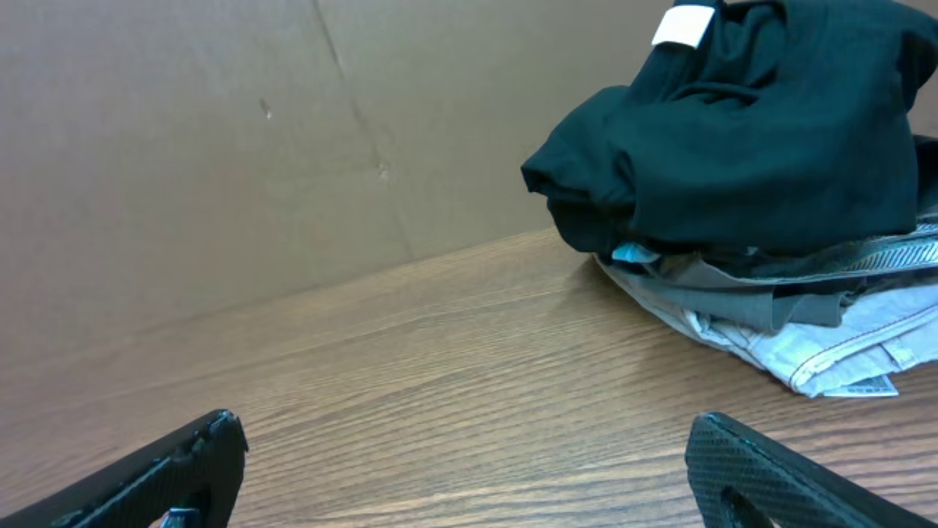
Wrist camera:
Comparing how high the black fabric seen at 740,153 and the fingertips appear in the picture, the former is higher.
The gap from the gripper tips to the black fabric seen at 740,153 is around 0.234 m.
